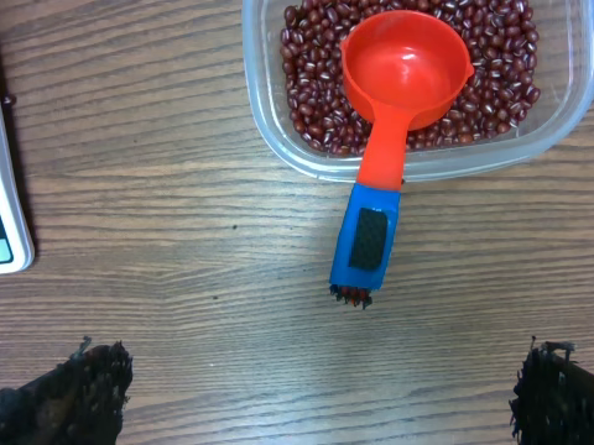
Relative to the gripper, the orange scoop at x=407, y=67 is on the right.
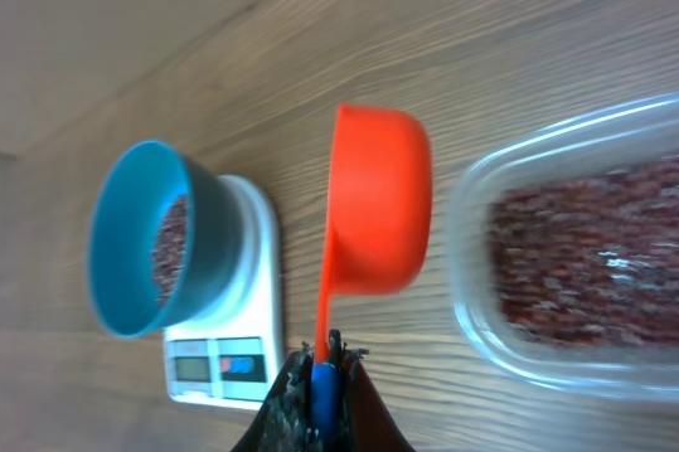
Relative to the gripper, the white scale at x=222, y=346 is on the left.
